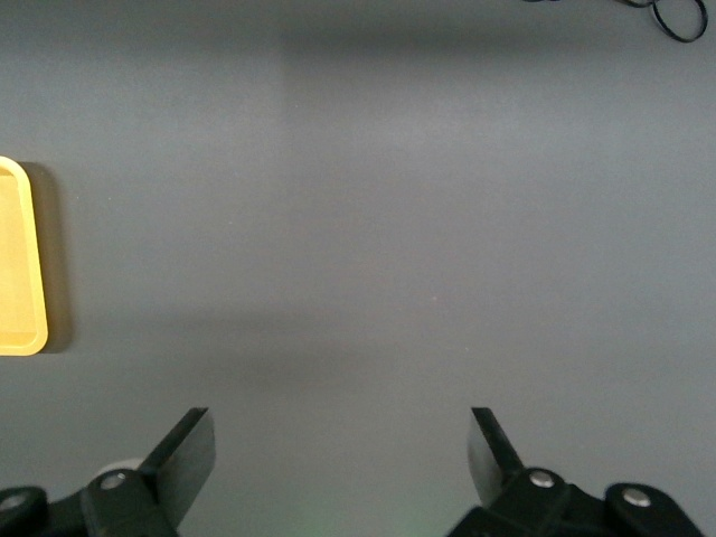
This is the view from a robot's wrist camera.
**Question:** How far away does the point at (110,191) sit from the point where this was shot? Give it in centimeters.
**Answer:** 57.0

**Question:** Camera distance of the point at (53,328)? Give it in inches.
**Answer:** 23.8

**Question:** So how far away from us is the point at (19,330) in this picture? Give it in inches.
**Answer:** 23.9

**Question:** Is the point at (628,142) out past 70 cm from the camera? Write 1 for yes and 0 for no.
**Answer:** 0

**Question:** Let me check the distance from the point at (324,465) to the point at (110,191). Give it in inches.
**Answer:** 19.2

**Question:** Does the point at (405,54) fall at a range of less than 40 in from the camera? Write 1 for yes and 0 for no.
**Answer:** 1

